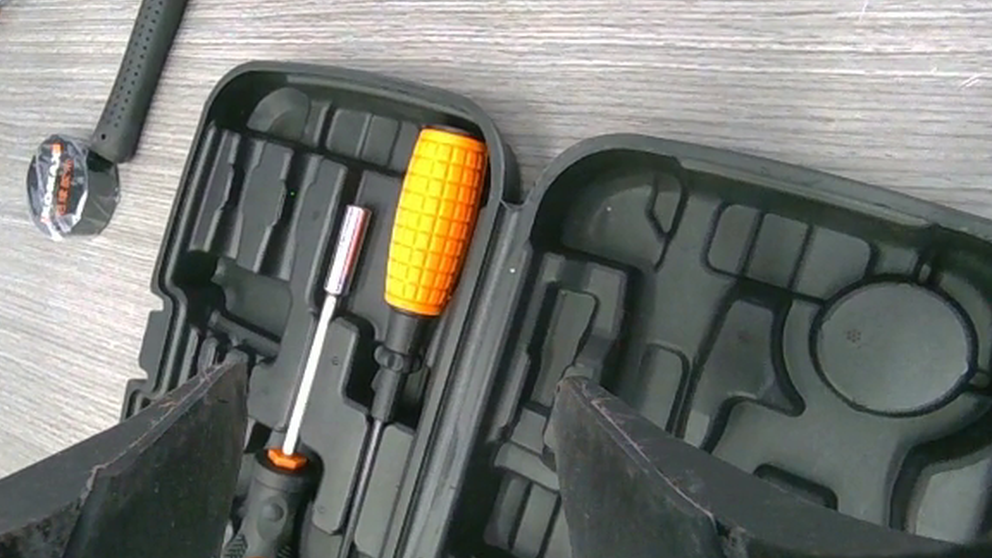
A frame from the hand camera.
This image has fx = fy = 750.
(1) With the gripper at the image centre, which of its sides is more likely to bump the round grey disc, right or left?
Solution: Right
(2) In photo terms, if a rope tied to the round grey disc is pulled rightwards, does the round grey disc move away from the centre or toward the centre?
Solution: Away from the centre
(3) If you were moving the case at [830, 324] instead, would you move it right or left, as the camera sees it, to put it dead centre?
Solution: Left
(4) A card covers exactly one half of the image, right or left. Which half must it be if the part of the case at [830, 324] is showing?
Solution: Left
